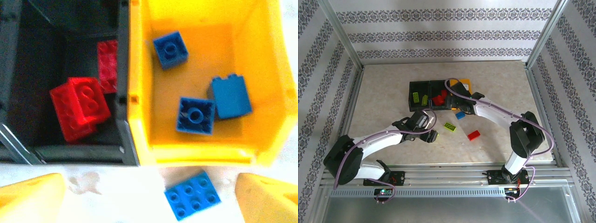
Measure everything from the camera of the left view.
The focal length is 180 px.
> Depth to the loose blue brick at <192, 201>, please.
Roughly 17.9 cm from the viewpoint.
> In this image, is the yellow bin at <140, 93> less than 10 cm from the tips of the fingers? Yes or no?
Yes.
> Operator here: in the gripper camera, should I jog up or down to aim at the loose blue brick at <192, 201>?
Go down to aim at the loose blue brick at <192, 201>.
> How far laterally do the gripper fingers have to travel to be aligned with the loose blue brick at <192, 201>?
4.2 cm to the right to line up with the loose blue brick at <192, 201>.
